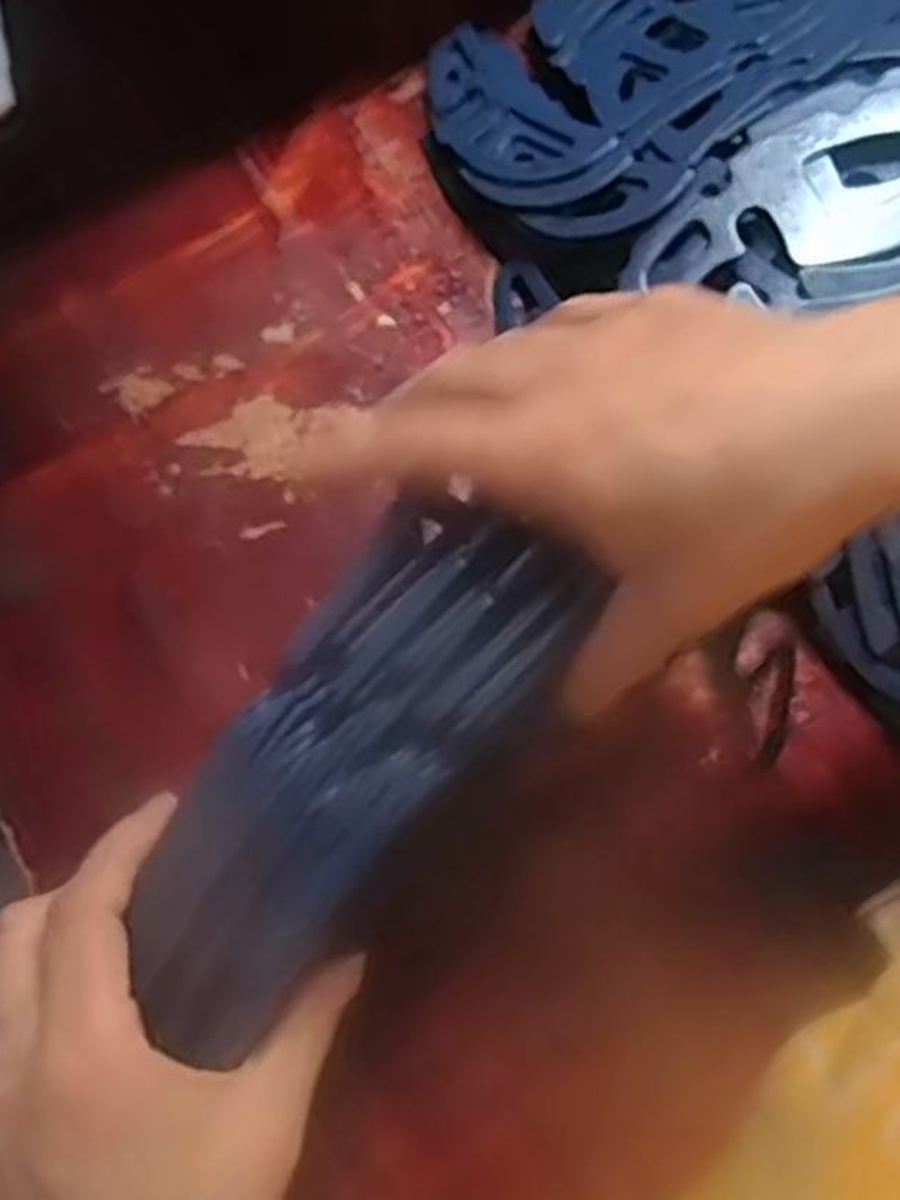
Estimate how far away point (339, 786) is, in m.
0.27
